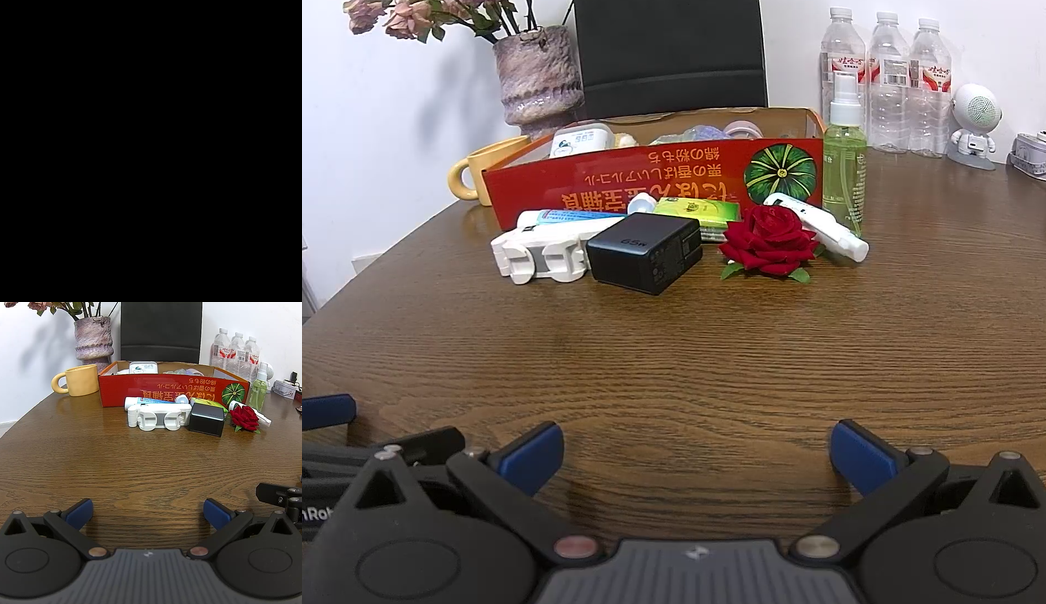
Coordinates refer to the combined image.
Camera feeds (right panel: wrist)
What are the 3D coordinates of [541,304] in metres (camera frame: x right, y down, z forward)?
(-0.088, 0.001, 0.266)

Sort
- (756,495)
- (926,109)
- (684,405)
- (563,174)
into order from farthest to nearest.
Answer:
1. (926,109)
2. (563,174)
3. (684,405)
4. (756,495)

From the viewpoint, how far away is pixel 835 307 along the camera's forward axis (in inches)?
8.69

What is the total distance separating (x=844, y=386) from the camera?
6.72 inches

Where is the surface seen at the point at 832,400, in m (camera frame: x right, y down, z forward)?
(0.068, 0.042, 0.165)

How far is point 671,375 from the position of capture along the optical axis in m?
0.193

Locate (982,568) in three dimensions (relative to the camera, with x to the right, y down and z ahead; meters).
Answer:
(0.044, 0.038, 0.037)

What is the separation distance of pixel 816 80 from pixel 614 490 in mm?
620

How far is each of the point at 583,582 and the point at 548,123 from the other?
25.11 inches

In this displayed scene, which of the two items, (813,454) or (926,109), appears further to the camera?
(926,109)

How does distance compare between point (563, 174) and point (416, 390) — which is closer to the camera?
point (416, 390)

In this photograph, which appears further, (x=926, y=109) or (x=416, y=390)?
(x=926, y=109)

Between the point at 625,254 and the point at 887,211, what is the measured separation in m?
0.243

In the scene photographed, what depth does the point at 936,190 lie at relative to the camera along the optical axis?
0.377 metres

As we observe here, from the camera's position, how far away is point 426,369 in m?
0.223

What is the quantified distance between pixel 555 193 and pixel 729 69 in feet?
0.926

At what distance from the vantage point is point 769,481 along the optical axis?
137mm

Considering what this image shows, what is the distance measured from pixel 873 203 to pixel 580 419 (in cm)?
32.6

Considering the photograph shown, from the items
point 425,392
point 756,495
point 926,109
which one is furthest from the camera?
point 926,109

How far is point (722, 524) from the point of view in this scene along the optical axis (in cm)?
12.6

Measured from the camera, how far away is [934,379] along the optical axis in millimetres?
164

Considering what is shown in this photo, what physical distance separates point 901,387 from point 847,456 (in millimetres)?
72

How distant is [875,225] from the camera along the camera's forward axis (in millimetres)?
308
